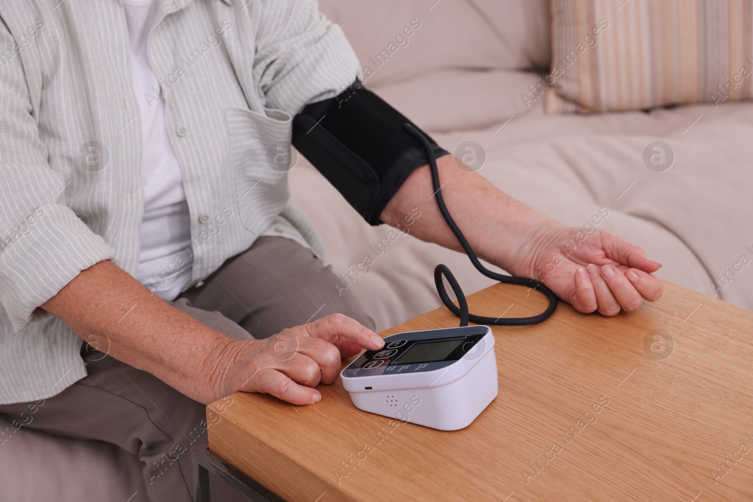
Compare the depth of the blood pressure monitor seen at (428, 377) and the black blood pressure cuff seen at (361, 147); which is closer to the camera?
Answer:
the blood pressure monitor
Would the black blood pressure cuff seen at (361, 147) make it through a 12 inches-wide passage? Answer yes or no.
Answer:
yes
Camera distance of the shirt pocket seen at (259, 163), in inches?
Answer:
45.0 inches
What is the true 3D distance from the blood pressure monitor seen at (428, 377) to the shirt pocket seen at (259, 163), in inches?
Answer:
18.7 inches
